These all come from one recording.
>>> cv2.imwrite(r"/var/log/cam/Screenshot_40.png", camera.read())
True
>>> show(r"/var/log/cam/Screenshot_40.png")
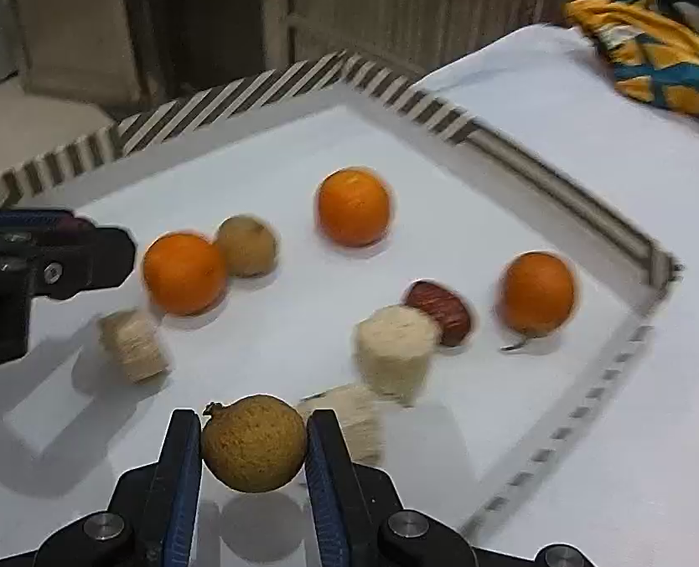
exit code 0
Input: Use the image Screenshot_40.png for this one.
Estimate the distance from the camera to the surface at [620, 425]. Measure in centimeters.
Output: 17.9
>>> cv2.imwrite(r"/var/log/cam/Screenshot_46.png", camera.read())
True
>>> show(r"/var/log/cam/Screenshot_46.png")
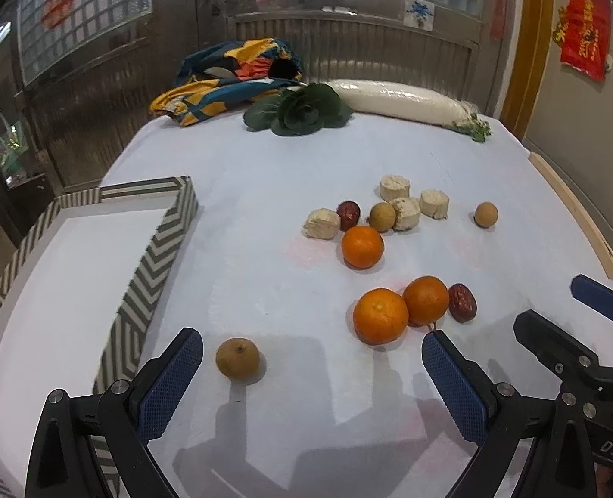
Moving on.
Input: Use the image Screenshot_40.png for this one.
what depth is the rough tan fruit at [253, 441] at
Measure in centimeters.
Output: 10.6
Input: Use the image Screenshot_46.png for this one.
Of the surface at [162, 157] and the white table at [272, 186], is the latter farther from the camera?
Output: no
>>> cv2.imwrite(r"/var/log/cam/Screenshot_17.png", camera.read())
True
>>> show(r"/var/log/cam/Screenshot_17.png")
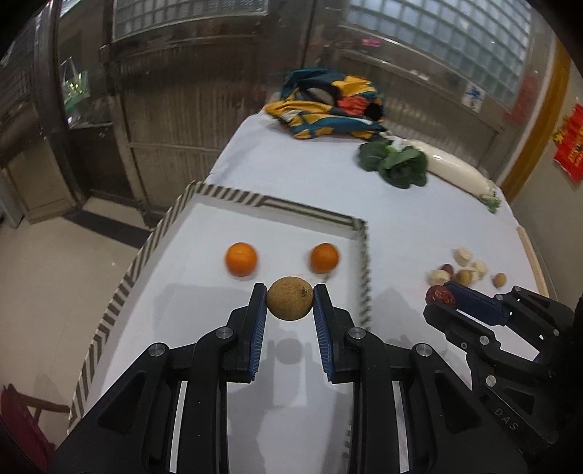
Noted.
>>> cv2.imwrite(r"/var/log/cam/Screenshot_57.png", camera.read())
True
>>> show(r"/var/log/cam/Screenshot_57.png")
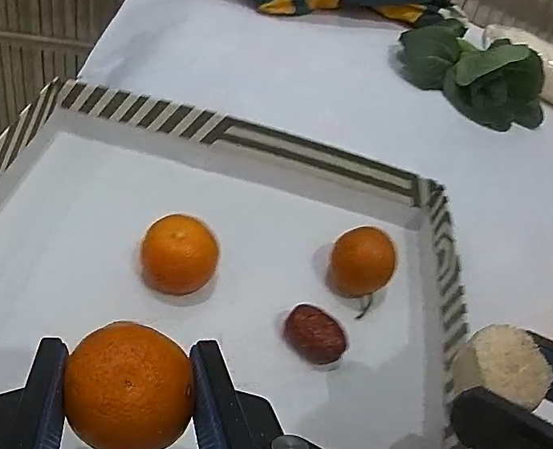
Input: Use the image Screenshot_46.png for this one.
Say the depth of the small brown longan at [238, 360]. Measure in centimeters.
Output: 12.9
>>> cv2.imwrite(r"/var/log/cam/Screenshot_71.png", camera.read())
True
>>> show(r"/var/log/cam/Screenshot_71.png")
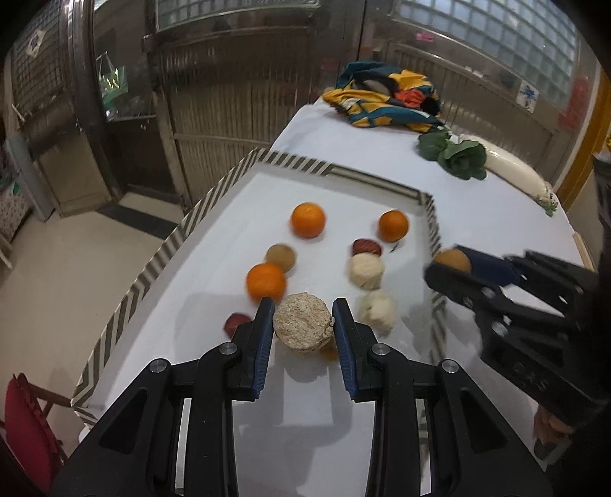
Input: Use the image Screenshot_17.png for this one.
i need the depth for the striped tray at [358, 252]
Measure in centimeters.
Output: 25.5
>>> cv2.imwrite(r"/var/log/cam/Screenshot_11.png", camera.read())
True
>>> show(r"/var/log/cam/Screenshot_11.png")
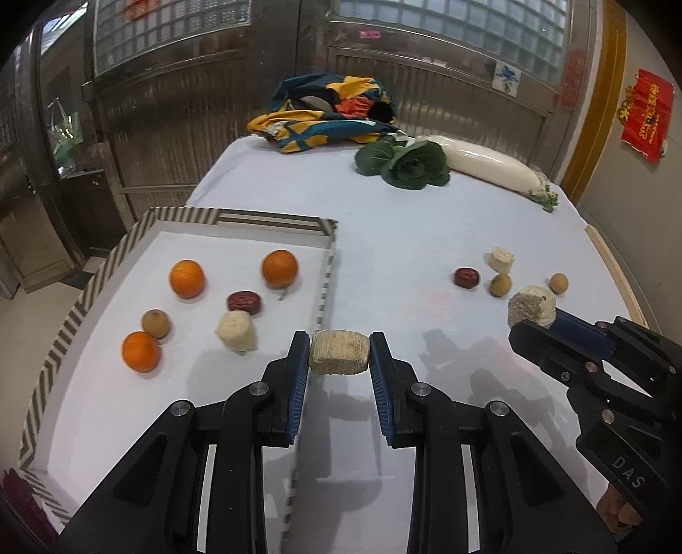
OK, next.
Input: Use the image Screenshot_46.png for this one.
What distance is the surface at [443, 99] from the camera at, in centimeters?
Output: 39.2
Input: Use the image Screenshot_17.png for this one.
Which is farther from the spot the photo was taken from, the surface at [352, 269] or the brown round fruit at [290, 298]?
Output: surface at [352, 269]
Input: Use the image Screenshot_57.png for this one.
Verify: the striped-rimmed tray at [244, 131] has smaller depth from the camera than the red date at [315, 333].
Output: no
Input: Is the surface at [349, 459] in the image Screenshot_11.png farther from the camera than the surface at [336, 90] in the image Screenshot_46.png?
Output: no
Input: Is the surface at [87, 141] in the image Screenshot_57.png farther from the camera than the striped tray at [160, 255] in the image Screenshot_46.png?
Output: yes
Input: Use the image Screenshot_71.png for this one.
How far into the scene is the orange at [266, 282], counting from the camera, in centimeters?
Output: 16.6
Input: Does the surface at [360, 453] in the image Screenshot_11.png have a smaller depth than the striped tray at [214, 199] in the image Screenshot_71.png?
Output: yes
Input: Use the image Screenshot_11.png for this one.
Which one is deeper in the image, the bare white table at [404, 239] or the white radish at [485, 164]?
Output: white radish
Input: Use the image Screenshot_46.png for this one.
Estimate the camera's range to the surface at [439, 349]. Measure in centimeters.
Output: 9.0
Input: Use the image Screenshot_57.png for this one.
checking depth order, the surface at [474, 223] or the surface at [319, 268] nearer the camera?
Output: surface at [319, 268]
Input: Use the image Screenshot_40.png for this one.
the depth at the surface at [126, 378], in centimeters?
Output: 17.1
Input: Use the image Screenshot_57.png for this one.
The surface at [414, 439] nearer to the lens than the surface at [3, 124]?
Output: yes
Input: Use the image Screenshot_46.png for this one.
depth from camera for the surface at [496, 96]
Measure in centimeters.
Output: 52.4
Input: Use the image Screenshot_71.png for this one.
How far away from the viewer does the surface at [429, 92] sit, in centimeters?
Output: 42.7
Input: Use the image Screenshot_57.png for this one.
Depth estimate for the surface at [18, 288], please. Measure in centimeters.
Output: 19.0
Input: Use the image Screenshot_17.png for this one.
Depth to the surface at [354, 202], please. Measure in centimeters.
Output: 33.6
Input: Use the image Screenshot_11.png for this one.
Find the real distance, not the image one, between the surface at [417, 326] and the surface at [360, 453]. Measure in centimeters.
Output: 11.6
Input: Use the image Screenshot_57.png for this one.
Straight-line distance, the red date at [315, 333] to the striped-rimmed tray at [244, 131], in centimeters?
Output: 11.4
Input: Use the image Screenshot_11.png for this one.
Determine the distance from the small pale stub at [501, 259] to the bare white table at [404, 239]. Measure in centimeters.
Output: 11.9
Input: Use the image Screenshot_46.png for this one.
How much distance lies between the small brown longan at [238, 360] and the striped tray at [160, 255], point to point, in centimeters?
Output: 10.3
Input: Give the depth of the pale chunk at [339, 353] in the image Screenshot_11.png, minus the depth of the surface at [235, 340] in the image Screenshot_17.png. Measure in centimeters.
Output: 2.6
